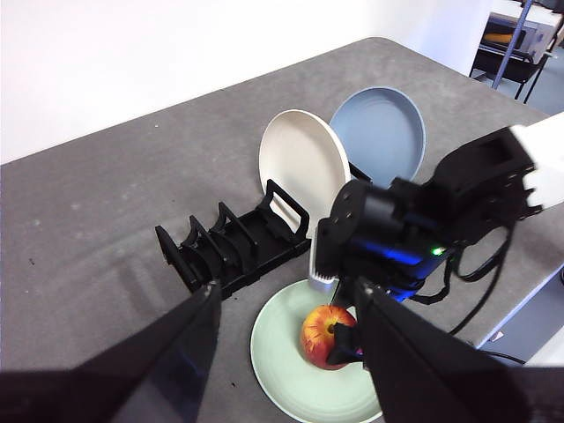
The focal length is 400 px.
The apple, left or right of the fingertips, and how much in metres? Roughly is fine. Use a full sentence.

Taken left-right from the claw, the apple is located 0.03 meters right.

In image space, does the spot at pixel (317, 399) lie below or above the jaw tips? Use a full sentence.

The spot at pixel (317, 399) appears below the jaw tips in the picture.

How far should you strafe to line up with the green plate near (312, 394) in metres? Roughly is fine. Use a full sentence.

The lateral shift required before the jaws line up with the green plate is 0.03 meters right.

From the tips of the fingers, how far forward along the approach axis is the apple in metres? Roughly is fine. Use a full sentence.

The fingertips would come level with the apple after a forward move of 0.29 meters.

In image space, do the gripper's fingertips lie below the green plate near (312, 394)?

No.

